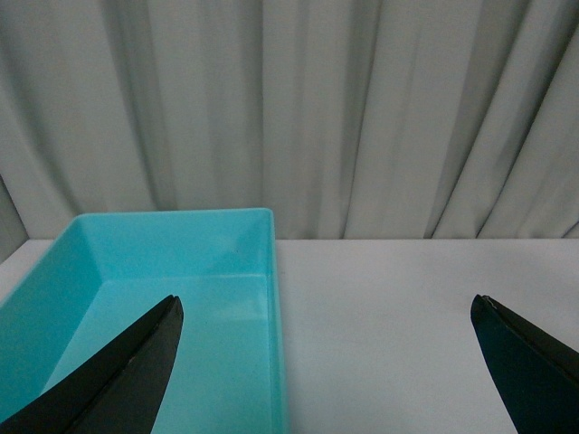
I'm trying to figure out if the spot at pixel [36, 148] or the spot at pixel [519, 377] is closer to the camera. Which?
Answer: the spot at pixel [519, 377]
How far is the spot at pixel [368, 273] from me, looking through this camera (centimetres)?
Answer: about 51.4 cm
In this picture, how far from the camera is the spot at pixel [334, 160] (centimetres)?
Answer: about 49.3 cm
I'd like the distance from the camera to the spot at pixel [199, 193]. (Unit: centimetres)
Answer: about 51.3 cm
